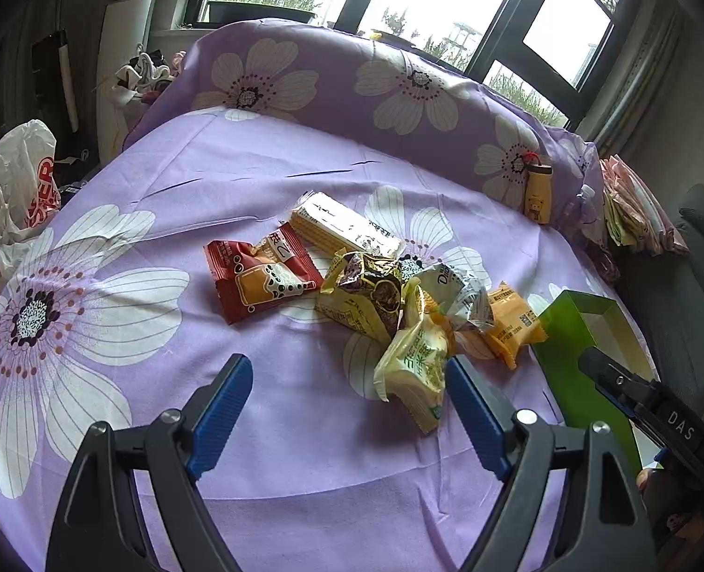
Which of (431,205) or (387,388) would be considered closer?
(387,388)

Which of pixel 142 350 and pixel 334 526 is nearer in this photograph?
pixel 334 526

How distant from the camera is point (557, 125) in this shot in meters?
1.06

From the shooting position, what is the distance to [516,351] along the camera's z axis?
215mm

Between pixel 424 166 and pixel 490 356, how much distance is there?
38.6 centimetres

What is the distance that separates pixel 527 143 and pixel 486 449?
2.278 feet

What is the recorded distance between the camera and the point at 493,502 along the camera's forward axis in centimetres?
14.2

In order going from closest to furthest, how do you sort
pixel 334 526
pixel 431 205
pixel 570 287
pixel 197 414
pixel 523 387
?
pixel 197 414
pixel 334 526
pixel 523 387
pixel 431 205
pixel 570 287

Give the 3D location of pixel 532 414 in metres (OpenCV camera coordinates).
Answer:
(0.054, 0.039, 0.067)

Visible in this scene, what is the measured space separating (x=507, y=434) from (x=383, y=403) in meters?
0.12

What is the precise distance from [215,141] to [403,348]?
32.6cm

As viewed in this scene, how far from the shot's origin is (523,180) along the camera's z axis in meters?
0.56

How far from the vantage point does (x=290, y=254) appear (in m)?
0.22

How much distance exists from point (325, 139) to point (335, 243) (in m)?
0.26

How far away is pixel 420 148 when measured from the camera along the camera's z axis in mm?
502

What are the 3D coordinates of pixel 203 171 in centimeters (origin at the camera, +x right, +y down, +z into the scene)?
(-15.4, -11.8, 25.2)

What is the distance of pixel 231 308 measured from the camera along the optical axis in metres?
0.18

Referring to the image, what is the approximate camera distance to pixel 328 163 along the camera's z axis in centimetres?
35.6

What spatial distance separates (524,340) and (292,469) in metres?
0.22

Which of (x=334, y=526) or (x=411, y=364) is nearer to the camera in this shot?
(x=334, y=526)

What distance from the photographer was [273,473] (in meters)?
0.13

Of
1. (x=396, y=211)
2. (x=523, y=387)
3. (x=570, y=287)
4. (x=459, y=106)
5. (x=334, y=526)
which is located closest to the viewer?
(x=334, y=526)

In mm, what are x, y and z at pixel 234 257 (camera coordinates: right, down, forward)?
(-81, -20, 185)
